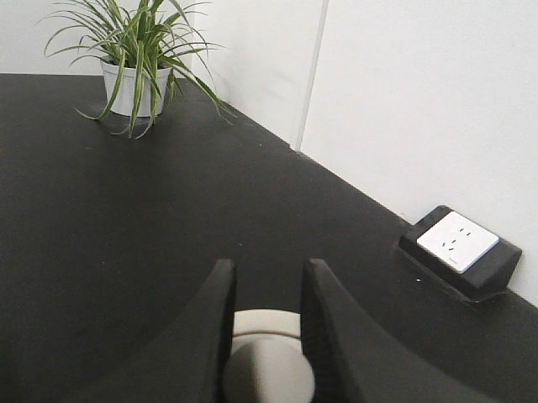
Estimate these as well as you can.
Query: Suppose the socket is moved to where the potted plant now sits. Which way does it go in the image, right or left?
Result: left
Query: Would a line sliding down from the top of the photo reach the potted plant before the socket?
Result: yes
Query: Which way should the camera pan to push the socket out of the frame as quickly as possible: left or right?
Result: left
Query: If the photo were rotated 360 degrees, which side would the potted plant end up on, right or left?
Result: left
Query: With equal real widths, which would appear wider in the image: the potted plant or the socket?
Result: the socket
